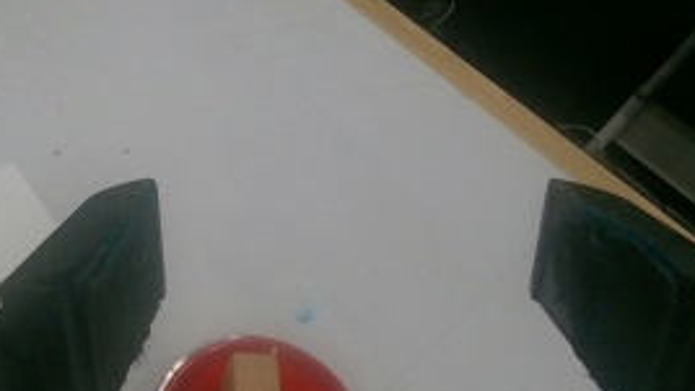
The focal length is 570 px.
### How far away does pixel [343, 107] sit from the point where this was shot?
38.0 cm

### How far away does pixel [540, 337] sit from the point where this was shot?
29.8 cm

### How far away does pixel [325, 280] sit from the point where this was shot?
26.6 cm

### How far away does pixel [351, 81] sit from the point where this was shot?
40.9 cm

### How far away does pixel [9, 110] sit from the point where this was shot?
26.2 cm

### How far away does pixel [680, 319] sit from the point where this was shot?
7.1 cm

